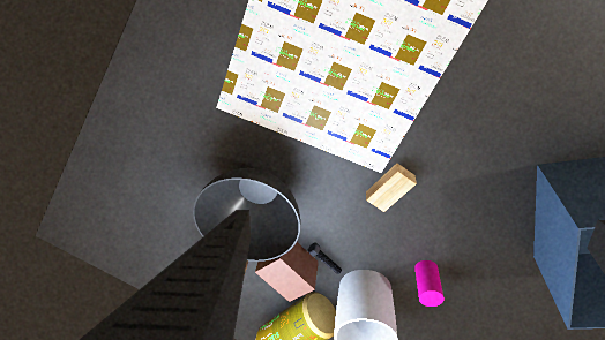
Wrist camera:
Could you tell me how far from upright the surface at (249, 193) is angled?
89 degrees.

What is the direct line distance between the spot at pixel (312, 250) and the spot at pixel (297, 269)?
3 centimetres.

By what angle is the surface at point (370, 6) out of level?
0 degrees.

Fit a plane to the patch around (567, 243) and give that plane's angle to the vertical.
0 degrees.

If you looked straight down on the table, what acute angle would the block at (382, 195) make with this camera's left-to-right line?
55 degrees.

